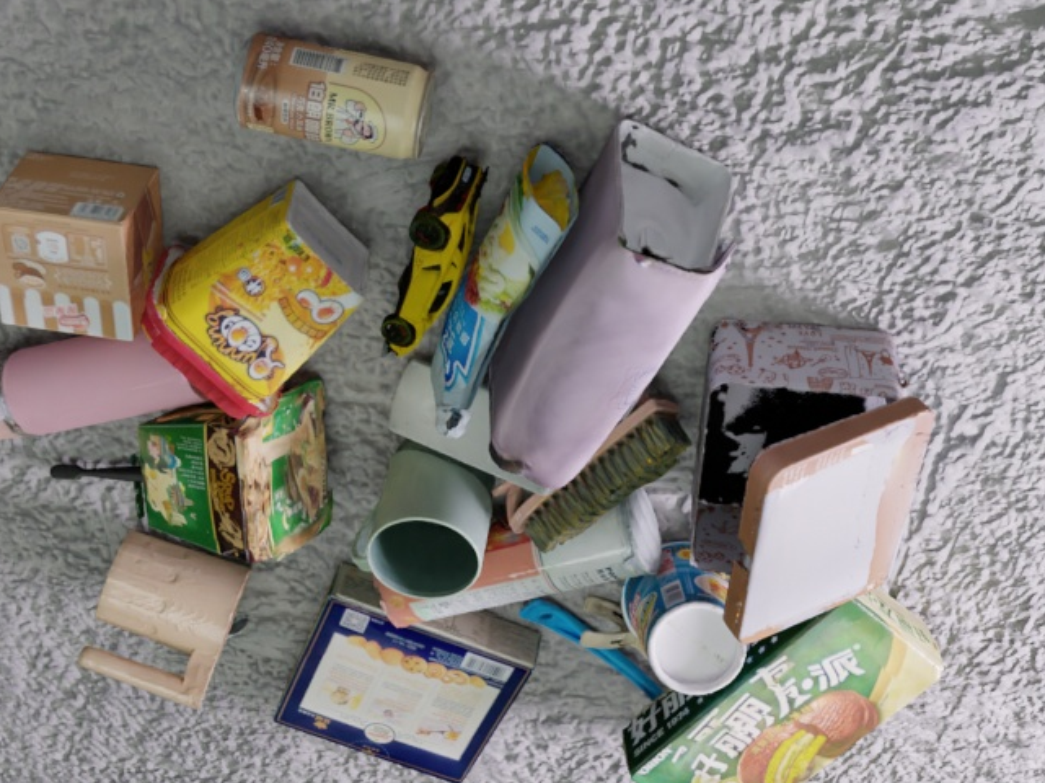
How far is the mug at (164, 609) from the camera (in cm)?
120.8
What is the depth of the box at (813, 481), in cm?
100.9
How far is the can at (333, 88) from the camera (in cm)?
91.8
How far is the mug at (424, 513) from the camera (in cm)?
110.4
